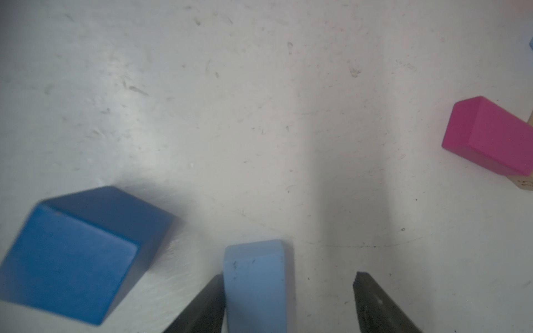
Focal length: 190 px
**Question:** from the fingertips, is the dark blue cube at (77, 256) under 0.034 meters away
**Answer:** nope

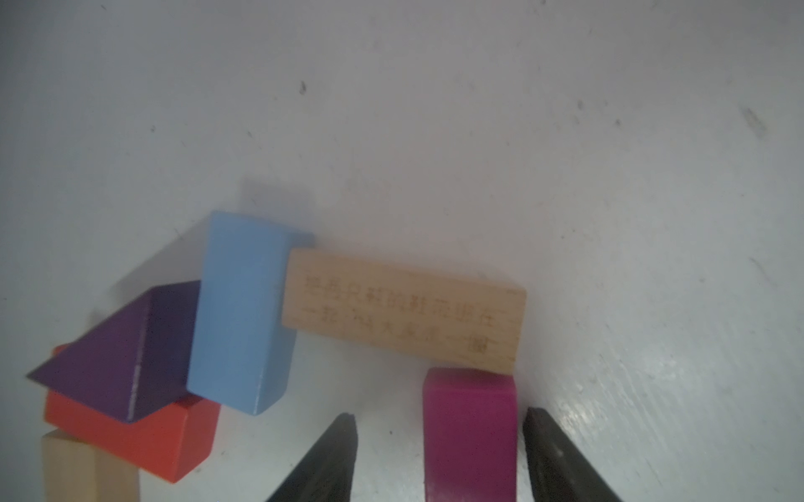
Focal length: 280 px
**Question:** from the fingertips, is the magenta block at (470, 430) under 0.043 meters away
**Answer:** yep

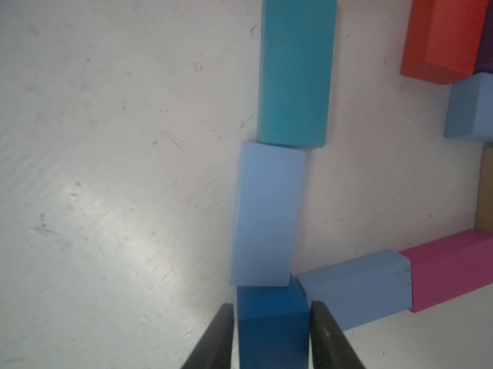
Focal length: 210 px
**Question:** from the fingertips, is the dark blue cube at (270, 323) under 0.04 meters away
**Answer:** yep

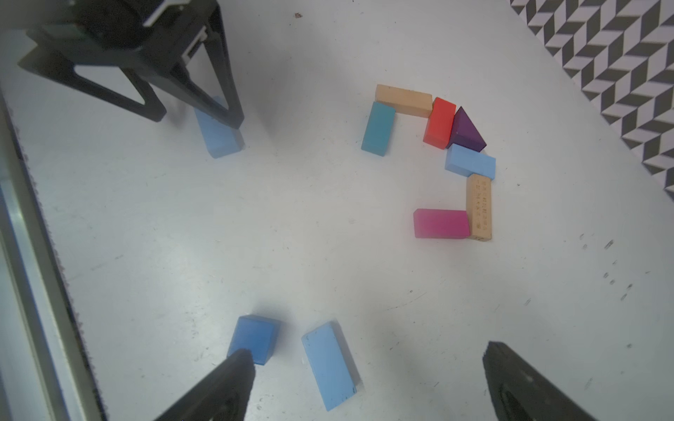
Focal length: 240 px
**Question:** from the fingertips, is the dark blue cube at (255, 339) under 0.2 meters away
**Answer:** yep

